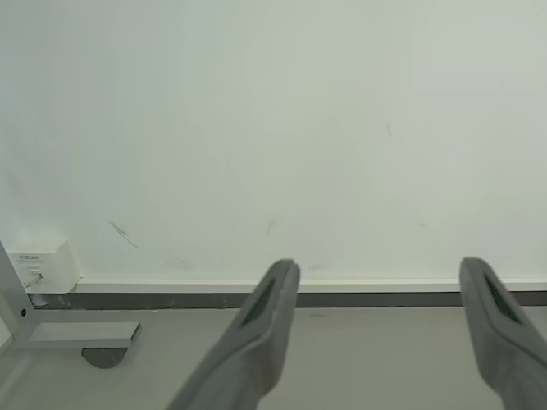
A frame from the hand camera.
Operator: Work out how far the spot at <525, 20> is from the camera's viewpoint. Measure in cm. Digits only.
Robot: 54.0
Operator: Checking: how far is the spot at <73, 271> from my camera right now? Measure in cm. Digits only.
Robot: 84.5
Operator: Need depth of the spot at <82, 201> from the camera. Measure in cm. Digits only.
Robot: 78.9
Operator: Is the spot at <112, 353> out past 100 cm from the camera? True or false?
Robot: False
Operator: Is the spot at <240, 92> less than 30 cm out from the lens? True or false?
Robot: False
